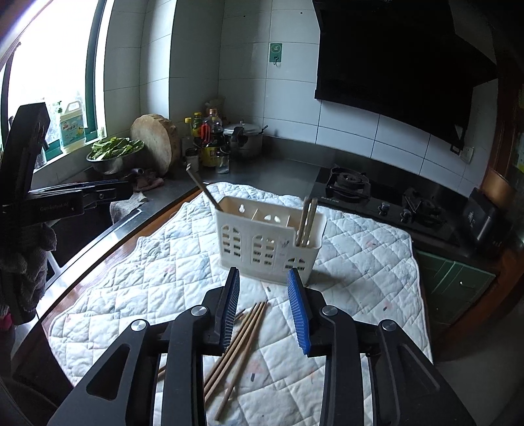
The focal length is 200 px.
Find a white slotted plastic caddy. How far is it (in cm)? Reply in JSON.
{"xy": [257, 232], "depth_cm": 33.1}
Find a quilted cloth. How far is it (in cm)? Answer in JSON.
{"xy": [364, 272], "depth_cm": 42.0}
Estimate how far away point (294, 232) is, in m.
0.31
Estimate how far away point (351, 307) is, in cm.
34.4
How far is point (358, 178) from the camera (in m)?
0.85
